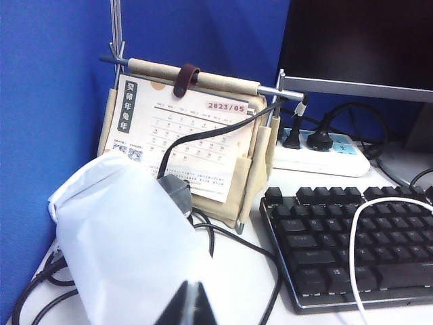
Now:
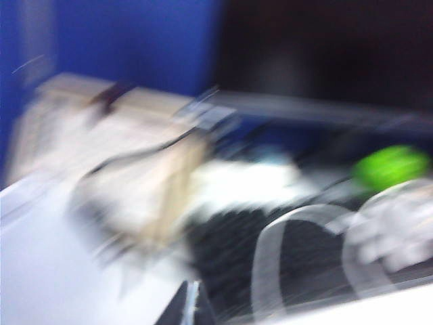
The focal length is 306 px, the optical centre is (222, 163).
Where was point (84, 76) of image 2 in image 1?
[156, 59]
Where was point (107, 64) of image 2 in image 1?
[177, 47]
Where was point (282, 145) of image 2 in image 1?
[354, 132]
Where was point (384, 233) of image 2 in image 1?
out of view
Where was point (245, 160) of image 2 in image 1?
[314, 145]
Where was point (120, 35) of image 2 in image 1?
[191, 16]
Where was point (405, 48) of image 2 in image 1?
out of view
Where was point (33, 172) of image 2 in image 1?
[112, 149]
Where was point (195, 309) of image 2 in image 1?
on the gripper
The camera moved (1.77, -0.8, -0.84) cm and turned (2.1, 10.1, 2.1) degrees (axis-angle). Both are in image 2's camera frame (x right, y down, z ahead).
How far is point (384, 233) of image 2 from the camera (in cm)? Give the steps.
In image 1: out of view, so can't triangulate
Depth by eye ≈ 35.8 cm
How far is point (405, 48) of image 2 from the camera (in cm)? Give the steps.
In image 1: out of view, so can't triangulate
Depth by eye ≈ 42.1 cm
